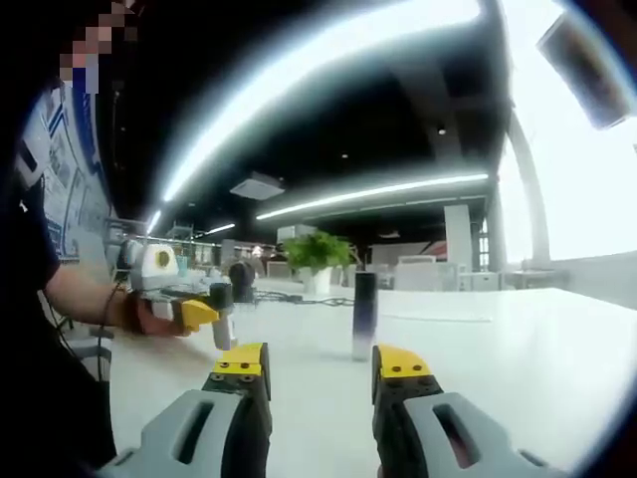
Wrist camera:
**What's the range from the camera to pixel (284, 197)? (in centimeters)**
The camera sees pixel (284, 197) at a depth of 449.0 cm.

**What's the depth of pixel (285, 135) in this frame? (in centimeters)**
Seen from the camera, pixel (285, 135) lies at a depth of 256.1 cm.

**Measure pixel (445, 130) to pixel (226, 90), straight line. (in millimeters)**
The distance from pixel (445, 130) to pixel (226, 90) is 2660 mm.

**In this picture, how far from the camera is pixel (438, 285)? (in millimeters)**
The z-distance from the camera to pixel (438, 285) is 1302 mm.

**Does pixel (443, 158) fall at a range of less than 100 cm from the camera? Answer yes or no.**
no

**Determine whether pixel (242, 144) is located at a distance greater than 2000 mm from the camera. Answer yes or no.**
yes

